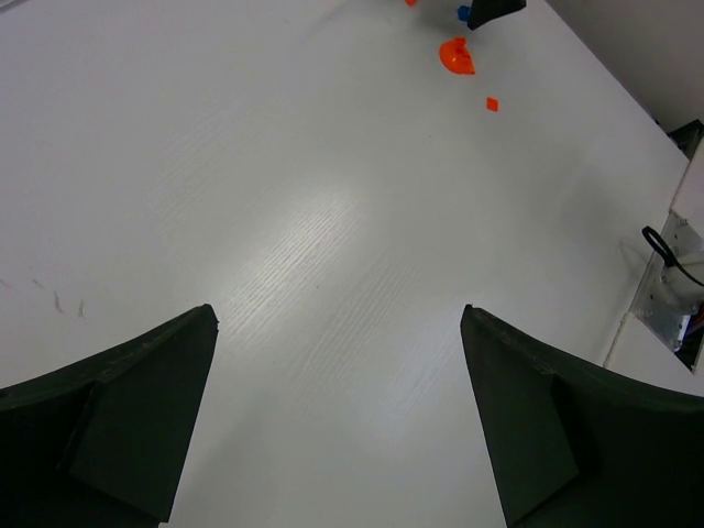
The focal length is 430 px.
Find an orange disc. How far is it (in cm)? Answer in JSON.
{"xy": [455, 57], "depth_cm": 55.3}
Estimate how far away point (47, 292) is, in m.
0.332
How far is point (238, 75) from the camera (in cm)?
43.6
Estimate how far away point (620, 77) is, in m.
0.740
